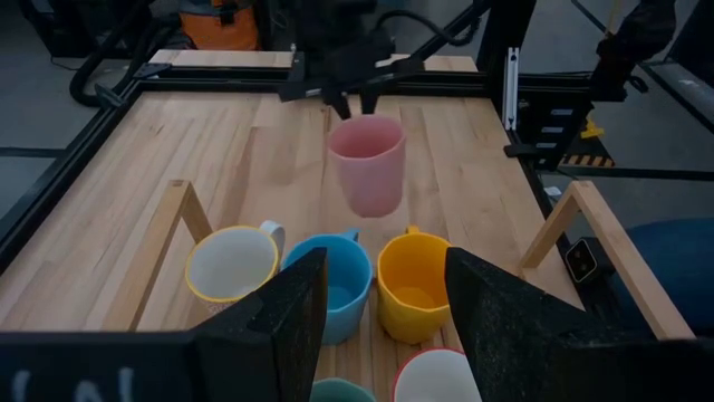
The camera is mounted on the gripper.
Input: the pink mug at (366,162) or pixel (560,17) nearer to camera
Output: the pink mug at (366,162)
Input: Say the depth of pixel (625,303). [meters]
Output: about 0.41 metres
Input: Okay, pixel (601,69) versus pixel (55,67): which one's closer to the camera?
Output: pixel (601,69)
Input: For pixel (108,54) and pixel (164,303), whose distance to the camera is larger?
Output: pixel (108,54)
